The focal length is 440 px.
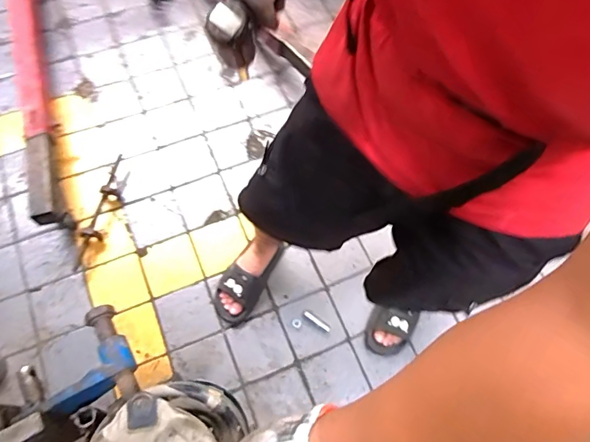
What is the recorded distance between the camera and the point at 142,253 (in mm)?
1281

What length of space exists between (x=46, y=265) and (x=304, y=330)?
75.7 cm

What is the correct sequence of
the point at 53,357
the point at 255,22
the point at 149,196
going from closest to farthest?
the point at 255,22, the point at 53,357, the point at 149,196

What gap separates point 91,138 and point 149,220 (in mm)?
351

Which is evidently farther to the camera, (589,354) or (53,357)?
(53,357)

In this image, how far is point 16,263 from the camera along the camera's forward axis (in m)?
1.25

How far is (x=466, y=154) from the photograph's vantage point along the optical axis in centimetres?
39.8

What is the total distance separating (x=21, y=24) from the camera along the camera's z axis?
1.36 m

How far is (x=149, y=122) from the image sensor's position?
1.45 metres

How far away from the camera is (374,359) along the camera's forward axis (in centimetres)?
119.0

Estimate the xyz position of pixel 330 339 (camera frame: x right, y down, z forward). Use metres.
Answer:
(0.095, 0.323, 1.207)

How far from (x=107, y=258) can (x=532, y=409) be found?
1.24 metres

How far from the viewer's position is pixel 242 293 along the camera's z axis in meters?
1.17

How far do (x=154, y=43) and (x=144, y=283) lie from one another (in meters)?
0.86

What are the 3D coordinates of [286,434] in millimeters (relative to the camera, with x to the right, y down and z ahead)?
(-7, 181, 377)

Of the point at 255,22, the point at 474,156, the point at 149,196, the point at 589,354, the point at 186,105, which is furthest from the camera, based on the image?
the point at 186,105

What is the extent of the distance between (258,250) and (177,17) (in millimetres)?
990

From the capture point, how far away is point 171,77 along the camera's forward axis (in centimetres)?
151.1

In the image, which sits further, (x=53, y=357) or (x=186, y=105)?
(x=186, y=105)

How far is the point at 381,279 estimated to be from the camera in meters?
0.84

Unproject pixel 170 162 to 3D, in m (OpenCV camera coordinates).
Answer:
(-0.394, -0.184, 1.394)

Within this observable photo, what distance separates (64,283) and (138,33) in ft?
2.97

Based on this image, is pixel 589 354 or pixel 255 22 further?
pixel 255 22
